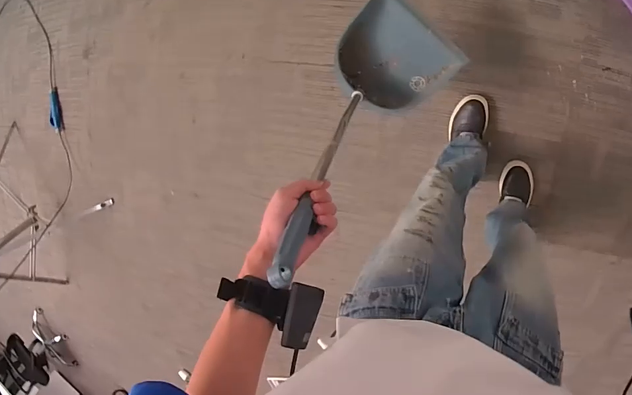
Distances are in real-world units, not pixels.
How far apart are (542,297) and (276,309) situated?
412 millimetres

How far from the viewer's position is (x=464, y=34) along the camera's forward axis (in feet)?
3.511

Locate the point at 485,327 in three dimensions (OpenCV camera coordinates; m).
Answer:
(0.201, 0.161, 0.448)

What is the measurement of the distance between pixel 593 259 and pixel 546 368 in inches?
38.98

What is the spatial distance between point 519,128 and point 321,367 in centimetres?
107.1

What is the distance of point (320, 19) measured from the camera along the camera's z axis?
1.185 metres

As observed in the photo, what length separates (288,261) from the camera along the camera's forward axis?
378 millimetres

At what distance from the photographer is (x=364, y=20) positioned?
0.870m

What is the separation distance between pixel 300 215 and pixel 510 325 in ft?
0.992

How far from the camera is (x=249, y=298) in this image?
40.9 cm

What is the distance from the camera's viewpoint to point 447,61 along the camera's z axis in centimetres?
87.4

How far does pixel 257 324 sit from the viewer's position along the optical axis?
15.85 inches

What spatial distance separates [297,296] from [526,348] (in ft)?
0.983

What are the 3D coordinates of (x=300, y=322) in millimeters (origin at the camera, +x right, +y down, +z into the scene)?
(-20, 127, 412)

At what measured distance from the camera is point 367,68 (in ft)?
3.098

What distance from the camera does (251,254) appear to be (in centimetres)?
43.5

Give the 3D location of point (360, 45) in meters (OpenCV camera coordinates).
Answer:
(0.088, -0.356, 0.917)
